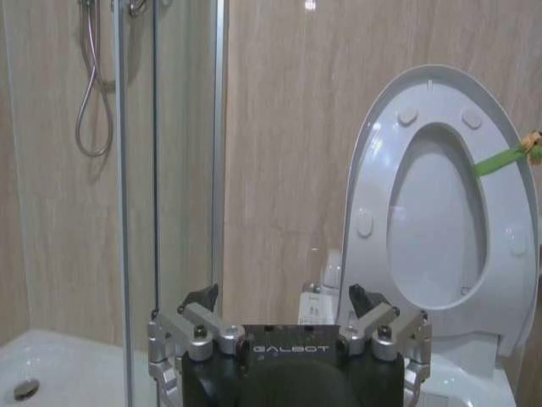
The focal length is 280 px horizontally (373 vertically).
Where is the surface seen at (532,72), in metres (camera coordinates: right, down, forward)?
(0.763, -0.295, 0.778)

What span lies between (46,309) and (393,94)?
1432mm

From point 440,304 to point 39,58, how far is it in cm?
144.7

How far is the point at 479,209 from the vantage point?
0.59 m

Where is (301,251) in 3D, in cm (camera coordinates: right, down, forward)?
(10.7, 11.1, 93.3)

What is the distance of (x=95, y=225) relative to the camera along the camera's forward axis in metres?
1.07

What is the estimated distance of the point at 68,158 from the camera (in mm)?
1060

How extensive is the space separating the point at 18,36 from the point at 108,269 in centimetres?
73.6

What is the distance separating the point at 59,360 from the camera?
1.08 metres

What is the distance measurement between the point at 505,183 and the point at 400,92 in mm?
258

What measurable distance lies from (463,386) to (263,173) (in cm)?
67.6

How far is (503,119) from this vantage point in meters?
0.58

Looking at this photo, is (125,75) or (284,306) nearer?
(125,75)

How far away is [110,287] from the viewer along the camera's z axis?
1.09m

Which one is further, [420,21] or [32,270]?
[32,270]

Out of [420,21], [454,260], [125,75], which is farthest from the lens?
[420,21]

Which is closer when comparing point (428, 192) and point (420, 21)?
point (428, 192)

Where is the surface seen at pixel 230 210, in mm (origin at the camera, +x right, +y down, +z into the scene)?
(-140, 8, 967)

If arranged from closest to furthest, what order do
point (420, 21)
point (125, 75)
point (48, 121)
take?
point (125, 75), point (420, 21), point (48, 121)

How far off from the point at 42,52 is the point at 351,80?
3.716ft

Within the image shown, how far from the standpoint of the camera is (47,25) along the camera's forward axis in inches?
39.84

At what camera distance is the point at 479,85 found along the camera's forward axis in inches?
23.86

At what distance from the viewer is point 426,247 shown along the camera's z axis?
0.62m
